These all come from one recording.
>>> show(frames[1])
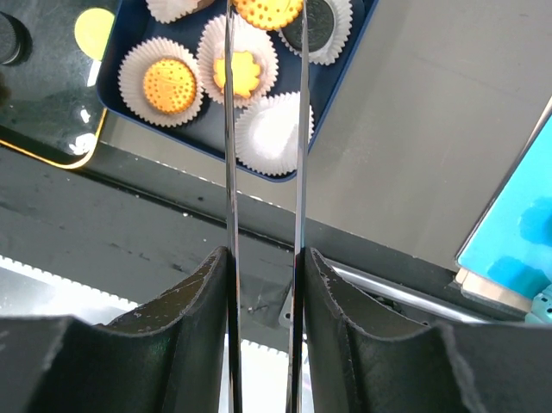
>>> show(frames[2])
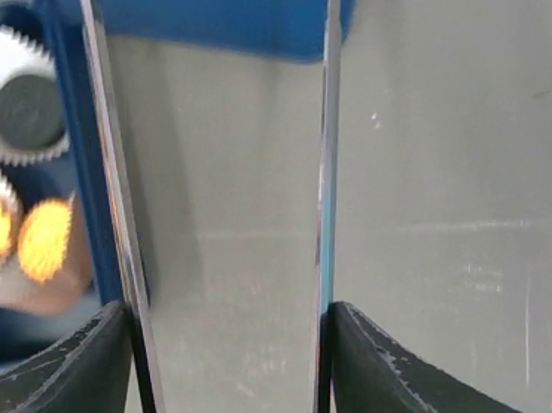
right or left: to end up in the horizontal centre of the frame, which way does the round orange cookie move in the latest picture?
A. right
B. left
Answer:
A. right
